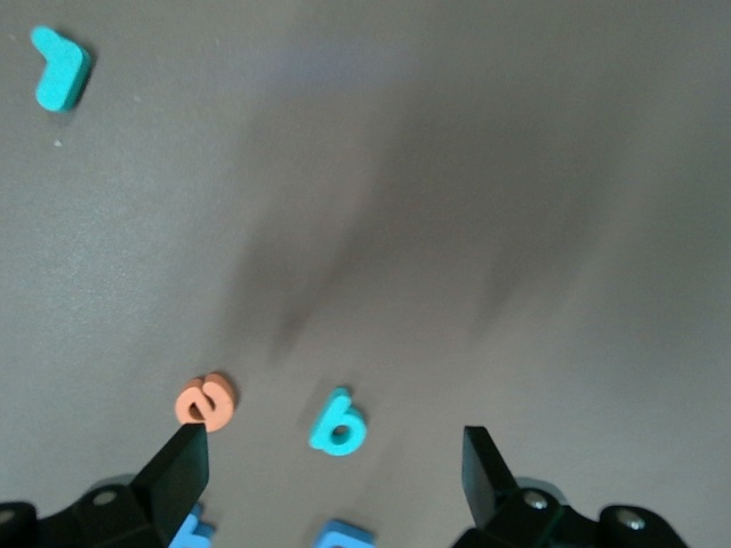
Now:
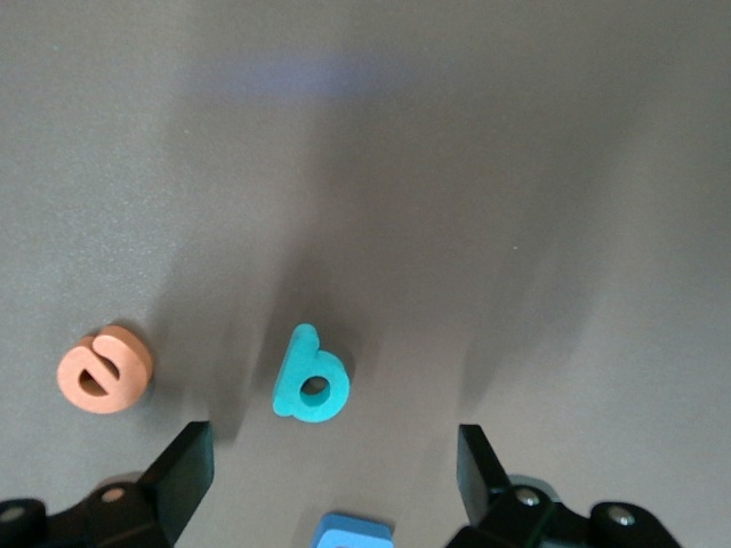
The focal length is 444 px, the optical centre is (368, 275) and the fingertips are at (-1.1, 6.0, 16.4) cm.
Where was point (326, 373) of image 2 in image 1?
[350, 424]
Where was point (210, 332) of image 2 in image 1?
[276, 383]
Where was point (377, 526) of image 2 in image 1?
[363, 533]
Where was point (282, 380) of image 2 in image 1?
[320, 425]
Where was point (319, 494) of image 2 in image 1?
[328, 506]
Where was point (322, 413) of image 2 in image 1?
[343, 450]
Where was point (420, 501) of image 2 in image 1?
[399, 518]
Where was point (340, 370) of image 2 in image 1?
[361, 422]
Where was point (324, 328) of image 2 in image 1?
[354, 392]
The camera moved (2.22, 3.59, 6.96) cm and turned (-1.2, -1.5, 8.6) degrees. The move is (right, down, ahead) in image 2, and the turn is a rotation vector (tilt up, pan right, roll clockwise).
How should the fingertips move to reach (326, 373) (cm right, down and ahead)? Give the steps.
In image 1: (350, 424)
Lens distortion: small
With the camera's turn undone = (350, 424) rotated by (1.2, 1.5, -8.6) degrees = (383, 414)
Shift in x = 383 - 326 = 57 px
Pixels from centre = 383 - 368 = 15 px
Depth = (focal length * move right - pixels from centre * move ahead) / shift = (444 * 2.22 - 15 * 6.96) / 57 = (985.68 - 104.4) / 57 = 881.28 / 57 = 15.5 cm
Right of the camera = (x - centre x) * depth / focal length = (326 - 368) * 15.5 / 444 = -1.5 cm
Down from the camera = (y - centre y) * depth / focal length = (373 - 275) * 15.5 / 444 = 3.4 cm
Offset = (right, down, depth) - fingertips = (-1.5, 3.4, 15.5) - (-1.1, 6.0, 16.4) = (-0.4, -2.6, -0.9) cm
Would the fingertips close on that exact spot? no
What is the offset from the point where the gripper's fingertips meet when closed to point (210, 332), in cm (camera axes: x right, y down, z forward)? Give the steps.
In image 1: (276, 383)
Lens distortion: small
With the camera's turn undone = (276, 383) rotated by (1.2, 1.5, -8.6) degrees = (305, 384)
Shift in x = 305 - 210 = 95 px
Pixels from centre = 305 - 368 = -63 px
Depth = (focal length * move right - pixels from centre * move ahead) / shift = (444 * 2.22 - (-63) * 6.96) / 95 = (985.68 - (-438.48)) / 95 = 1424.16 / 95 = 15.0 cm
Right of the camera = (x - centre x) * depth / focal length = (210 - 368) * 15.0 / 444 = -5.3 cm
Down from the camera = (y - centre y) * depth / focal length = (332 - 275) * 15.0 / 444 = 1.9 cm
Offset = (right, down, depth) - fingertips = (-5.3, 1.9, 15.0) - (-1.1, 6.0, 16.4) = (-4.2, -4.1, -1.4) cm
Would the fingertips close on that exact spot? no
